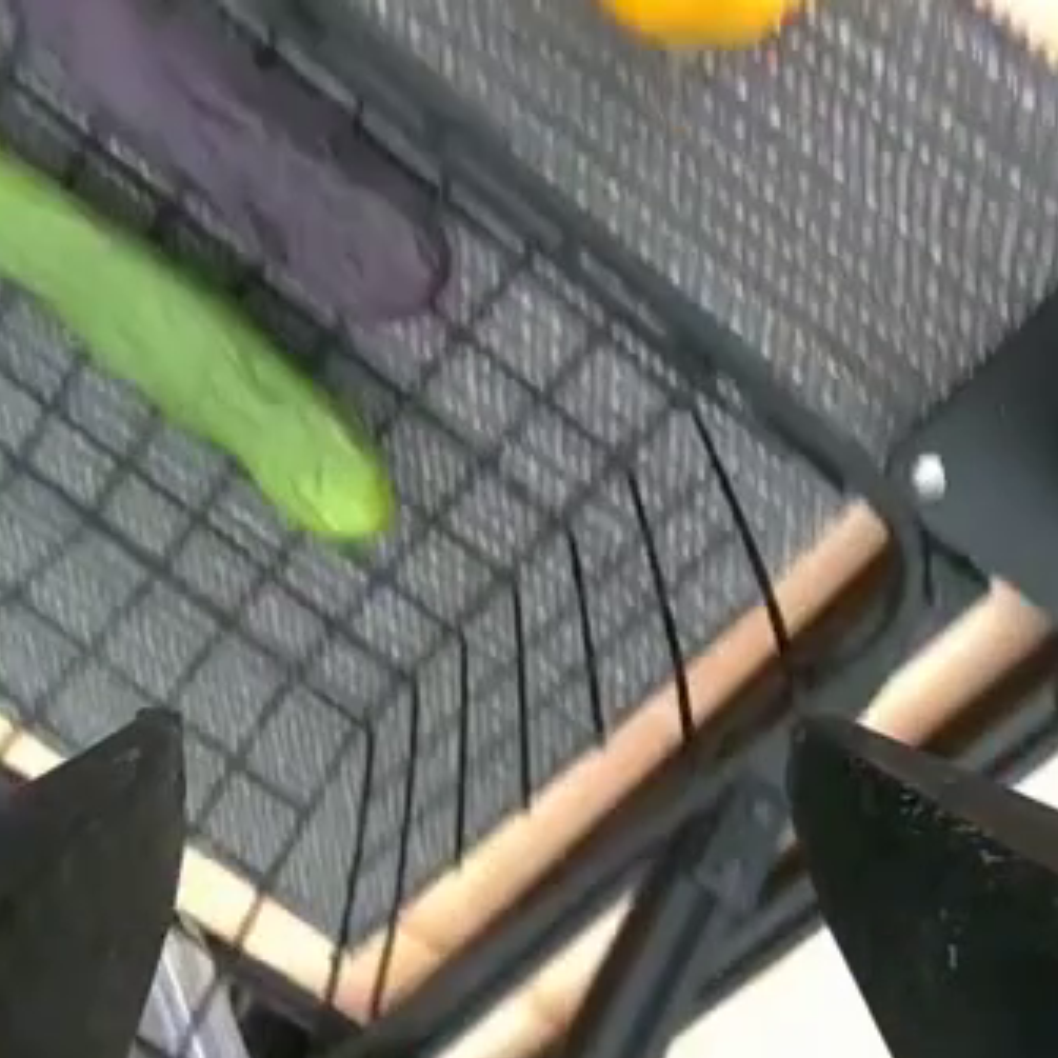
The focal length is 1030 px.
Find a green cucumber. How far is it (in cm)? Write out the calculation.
Location: (156, 330)
Edge pixels: (97, 363), (172, 269)
Size in the image = sqrt((172 - 97)^2 + (363 - 269)^2) = 120 px
Actual size ≈ 3.2 cm
Distance from the camera = focal length * actual size / size in the image = 1030 * 3.2 / 120 = 27.5 cm
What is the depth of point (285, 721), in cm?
35.7
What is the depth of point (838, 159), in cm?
24.9
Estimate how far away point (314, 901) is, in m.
0.39
